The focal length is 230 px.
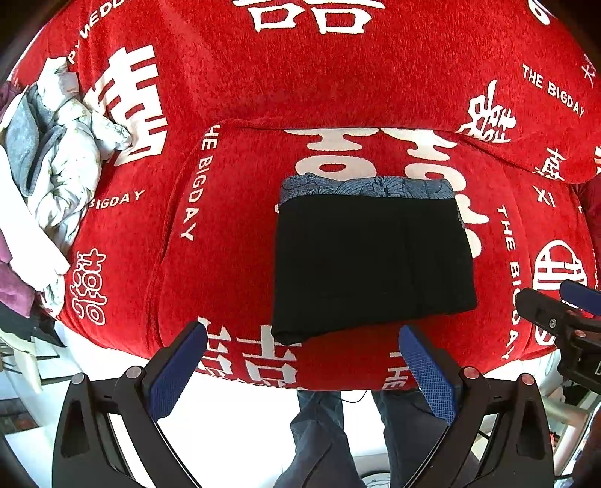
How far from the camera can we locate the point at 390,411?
0.413 meters

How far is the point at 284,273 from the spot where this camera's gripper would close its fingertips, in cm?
16.4

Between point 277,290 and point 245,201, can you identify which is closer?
point 277,290

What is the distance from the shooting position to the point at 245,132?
45.4 cm

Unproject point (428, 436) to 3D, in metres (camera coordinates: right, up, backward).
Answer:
(0.236, -0.335, -0.285)

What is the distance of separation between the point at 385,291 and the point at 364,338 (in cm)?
10.6

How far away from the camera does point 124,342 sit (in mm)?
373

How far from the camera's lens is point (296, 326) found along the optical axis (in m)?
0.280

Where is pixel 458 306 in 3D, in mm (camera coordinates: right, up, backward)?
(214, -68, -259)

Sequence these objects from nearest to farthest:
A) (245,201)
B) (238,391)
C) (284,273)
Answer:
(284,273), (245,201), (238,391)

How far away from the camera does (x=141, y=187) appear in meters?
0.437

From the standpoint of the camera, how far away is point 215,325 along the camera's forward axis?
35.8 cm

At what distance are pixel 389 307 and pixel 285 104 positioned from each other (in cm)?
41.3

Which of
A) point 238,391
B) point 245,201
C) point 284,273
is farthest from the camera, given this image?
point 238,391

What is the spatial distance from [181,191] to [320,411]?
595mm

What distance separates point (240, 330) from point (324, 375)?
0.156 metres

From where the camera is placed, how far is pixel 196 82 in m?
0.360

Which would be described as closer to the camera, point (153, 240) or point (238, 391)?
point (153, 240)

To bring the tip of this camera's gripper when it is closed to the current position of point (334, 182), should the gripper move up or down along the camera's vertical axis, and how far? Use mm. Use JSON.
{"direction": "up", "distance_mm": 135}

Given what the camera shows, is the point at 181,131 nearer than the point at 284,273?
No

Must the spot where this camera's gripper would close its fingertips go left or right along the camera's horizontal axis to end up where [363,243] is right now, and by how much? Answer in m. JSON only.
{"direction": "right", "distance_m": 0.079}

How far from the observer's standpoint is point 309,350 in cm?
34.2

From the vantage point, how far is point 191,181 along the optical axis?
0.438 m

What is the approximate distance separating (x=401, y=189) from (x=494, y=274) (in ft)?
0.864

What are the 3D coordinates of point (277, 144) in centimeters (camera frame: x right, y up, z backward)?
(-5.0, 22.9, -43.6)

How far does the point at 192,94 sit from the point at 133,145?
231 mm

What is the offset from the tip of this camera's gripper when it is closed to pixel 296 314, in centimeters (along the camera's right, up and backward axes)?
(-0.6, -3.6, -15.0)
